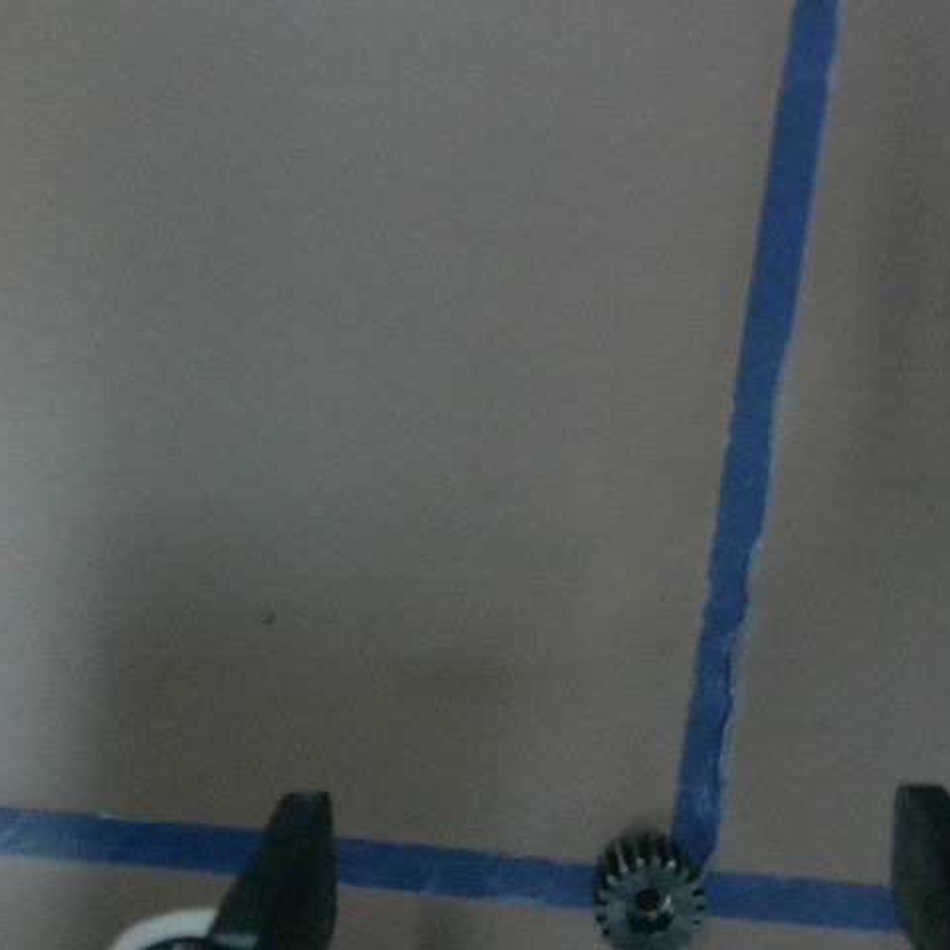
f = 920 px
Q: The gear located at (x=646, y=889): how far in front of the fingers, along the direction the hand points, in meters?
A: 0.023 meters.
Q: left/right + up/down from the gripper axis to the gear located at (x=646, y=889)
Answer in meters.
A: 0.010 meters to the right and 0.029 meters down.
